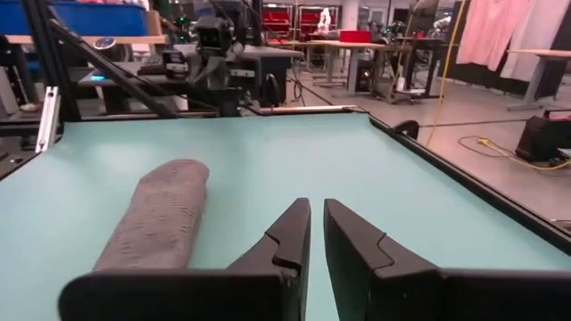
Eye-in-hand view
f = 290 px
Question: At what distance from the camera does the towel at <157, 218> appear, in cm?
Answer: 29.1

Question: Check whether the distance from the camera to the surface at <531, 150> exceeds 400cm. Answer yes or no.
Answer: No

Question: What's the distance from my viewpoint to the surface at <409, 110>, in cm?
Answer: 348.8

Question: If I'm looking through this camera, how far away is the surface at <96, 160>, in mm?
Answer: 521

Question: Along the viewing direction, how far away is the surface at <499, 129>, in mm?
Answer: 2980

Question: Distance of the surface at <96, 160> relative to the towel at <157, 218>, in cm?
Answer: 32.2

